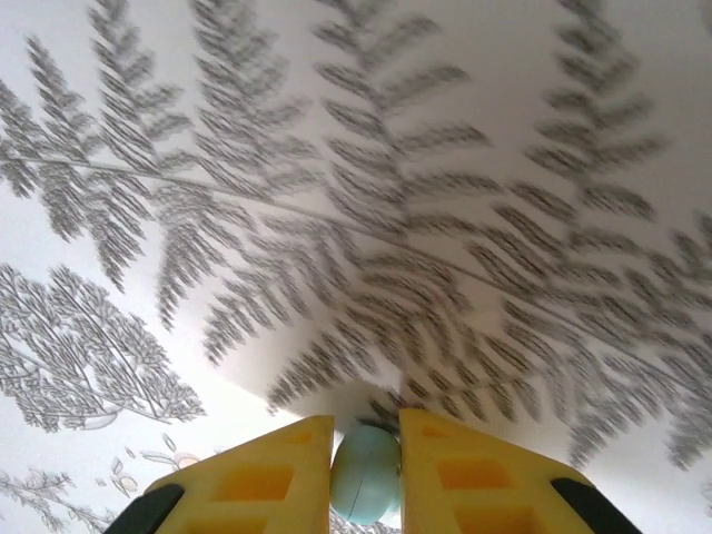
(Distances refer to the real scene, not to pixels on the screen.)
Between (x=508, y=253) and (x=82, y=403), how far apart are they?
11.2cm

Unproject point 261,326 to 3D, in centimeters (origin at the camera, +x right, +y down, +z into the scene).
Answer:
(-2.0, 1.2, 9.0)

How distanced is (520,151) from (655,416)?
58 mm

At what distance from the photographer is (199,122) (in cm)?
7.3

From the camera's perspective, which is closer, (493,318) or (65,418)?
(493,318)

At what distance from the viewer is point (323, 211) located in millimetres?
76

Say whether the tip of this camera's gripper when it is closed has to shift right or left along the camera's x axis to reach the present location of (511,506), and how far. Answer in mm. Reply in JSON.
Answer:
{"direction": "right", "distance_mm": 19}

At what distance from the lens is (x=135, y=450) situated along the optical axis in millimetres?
117

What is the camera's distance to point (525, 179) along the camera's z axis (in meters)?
0.068

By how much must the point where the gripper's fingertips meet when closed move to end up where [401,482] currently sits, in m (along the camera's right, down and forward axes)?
(0.007, 0.008, -0.007)

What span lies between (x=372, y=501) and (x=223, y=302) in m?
0.051

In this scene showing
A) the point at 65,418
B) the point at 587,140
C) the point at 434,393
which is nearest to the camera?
the point at 587,140

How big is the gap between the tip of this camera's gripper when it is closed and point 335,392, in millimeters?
11

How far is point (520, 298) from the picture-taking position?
0.077 meters

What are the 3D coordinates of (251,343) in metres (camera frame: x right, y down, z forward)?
(-0.023, 0.016, 0.093)

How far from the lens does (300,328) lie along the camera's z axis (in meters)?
0.088

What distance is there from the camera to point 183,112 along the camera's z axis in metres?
0.073

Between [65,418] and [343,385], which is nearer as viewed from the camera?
[343,385]

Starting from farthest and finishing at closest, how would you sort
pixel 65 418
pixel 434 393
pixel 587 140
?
1. pixel 65 418
2. pixel 434 393
3. pixel 587 140

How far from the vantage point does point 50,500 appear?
5.42 inches

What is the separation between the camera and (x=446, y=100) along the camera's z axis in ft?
0.212

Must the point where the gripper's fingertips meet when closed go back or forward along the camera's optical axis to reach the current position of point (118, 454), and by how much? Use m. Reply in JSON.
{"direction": "forward", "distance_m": 0.027}

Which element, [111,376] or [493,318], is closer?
[493,318]

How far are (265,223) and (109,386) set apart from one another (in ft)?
0.216

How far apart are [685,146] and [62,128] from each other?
0.103 m

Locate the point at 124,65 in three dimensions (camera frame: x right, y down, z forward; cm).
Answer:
(-3.9, -3.3, 7.1)

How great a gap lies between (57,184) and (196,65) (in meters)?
0.040
